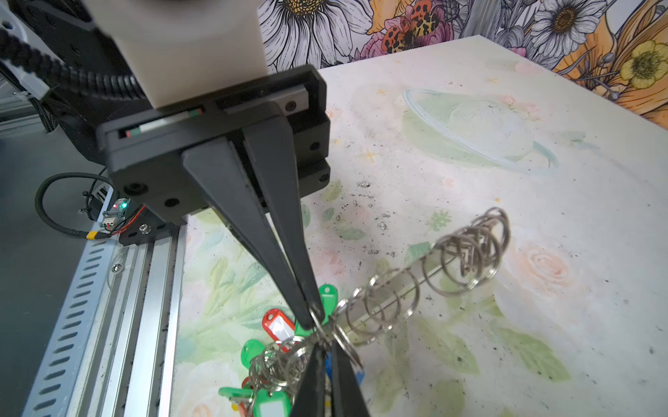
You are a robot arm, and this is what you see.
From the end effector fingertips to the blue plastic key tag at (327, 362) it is two centimetres.
